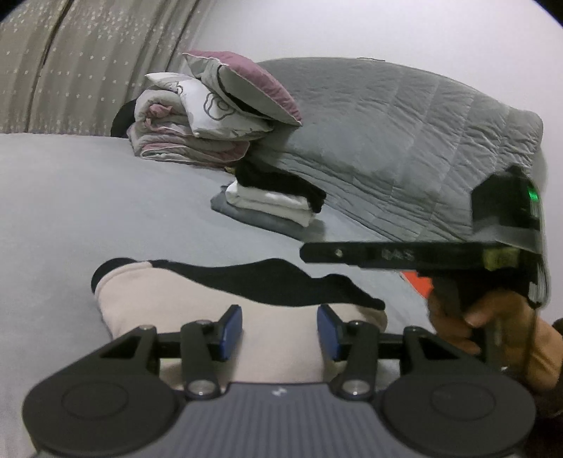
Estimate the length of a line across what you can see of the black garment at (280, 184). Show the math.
Actual size ≈ 18.0 cm
Opposite edges: (235, 168), (324, 201)
Apparent size = √((324 - 235)² + (201 - 168)²) = 95 px
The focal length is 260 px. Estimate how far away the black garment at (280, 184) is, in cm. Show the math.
Depth = focal length · actual size / apparent size = 260 · 18.0 / 95 = 49.3 cm
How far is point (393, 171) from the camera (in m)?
0.693
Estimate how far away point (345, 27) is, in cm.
90.7
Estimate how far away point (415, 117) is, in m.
0.683
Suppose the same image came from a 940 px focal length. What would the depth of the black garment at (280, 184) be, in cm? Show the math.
Depth = focal length · actual size / apparent size = 940 · 18.0 / 95 = 178.1 cm
